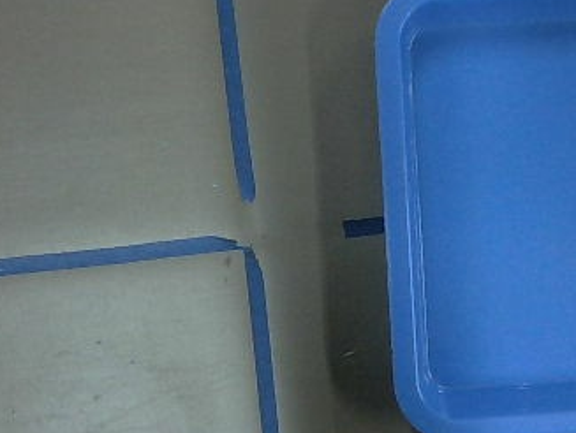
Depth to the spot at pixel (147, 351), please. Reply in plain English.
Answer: As far as I can tell, the spot at pixel (147, 351) is 49.5 cm from the camera.
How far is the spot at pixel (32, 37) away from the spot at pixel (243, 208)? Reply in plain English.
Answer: Between the spot at pixel (32, 37) and the spot at pixel (243, 208), the distance is 16.1 cm.
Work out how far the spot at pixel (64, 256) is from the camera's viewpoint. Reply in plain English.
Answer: Seen from the camera, the spot at pixel (64, 256) lies at a depth of 49.0 cm.
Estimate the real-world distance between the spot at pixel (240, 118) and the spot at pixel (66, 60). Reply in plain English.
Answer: Going straight from the spot at pixel (240, 118) to the spot at pixel (66, 60) covers 10.9 cm.
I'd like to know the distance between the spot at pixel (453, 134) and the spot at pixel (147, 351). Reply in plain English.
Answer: In the real scene, the spot at pixel (453, 134) and the spot at pixel (147, 351) are separated by 22.5 cm, point to point.
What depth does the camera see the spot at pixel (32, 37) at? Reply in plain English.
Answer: In this image, the depth of the spot at pixel (32, 37) is roughly 48.1 cm.
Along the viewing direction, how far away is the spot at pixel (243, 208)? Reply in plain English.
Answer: From the lens, the spot at pixel (243, 208) is about 48.9 cm away.
